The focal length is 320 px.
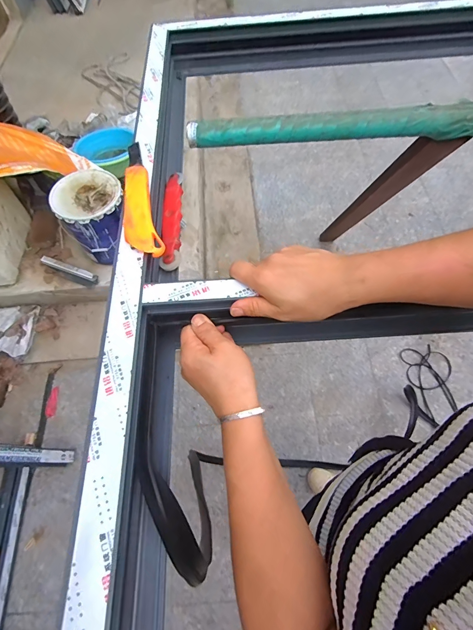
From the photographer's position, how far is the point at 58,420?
1377 millimetres

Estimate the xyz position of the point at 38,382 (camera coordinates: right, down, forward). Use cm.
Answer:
(-88.6, 30.1, 145.4)

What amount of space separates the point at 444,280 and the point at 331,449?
1.209m

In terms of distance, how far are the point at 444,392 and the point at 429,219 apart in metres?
0.964

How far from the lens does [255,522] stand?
0.931 feet

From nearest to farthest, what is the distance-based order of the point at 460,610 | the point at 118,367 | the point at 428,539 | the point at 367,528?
the point at 460,610, the point at 428,539, the point at 367,528, the point at 118,367

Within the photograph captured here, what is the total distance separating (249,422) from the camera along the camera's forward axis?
1.037 feet

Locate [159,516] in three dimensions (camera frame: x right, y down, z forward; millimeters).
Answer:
(-71, 186, 300)

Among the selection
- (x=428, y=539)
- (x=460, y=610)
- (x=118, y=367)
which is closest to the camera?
(x=460, y=610)

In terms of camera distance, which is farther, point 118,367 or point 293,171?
point 293,171

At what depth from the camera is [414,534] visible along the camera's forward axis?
0.718ft

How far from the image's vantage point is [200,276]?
156.3 cm

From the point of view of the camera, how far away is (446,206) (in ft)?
6.062

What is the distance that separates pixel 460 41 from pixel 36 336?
1.799 meters

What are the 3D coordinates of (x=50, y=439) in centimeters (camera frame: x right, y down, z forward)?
(-76.5, 51.0, 133.1)

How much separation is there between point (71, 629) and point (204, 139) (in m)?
0.708

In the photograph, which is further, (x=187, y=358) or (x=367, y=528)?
(x=187, y=358)

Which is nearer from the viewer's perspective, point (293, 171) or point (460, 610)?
point (460, 610)

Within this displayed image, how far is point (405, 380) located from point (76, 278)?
5.173 ft

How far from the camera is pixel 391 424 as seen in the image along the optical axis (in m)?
1.366

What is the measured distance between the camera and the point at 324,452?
131.8cm

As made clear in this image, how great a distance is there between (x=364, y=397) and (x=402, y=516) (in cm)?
127.5

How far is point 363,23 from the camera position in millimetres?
654
